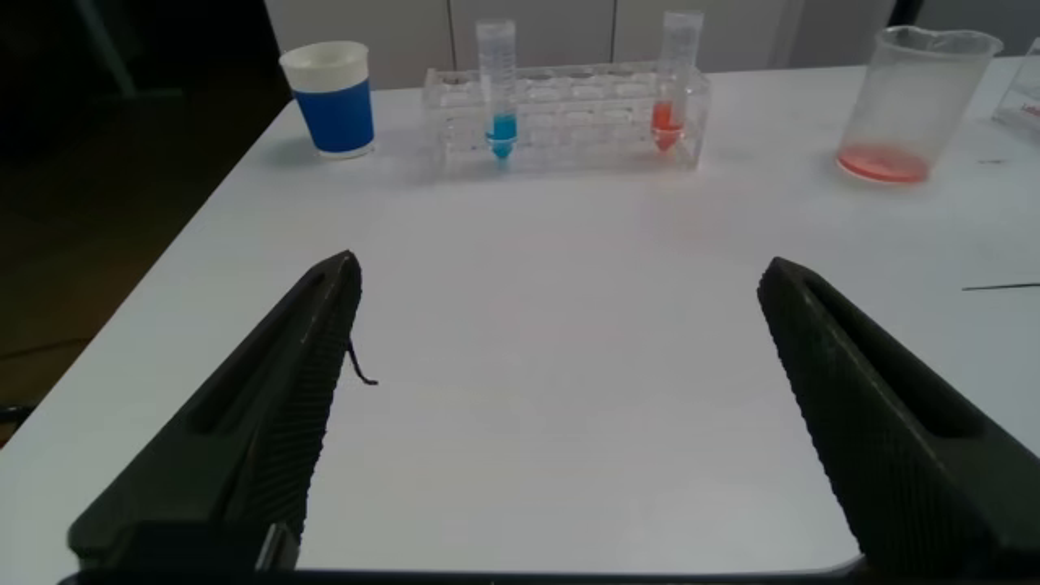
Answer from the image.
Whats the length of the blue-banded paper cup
Around 10.5 cm, longest side.
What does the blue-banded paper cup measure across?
6.3 cm, roughly.
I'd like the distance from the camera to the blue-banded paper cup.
The depth is 44.4 cm.
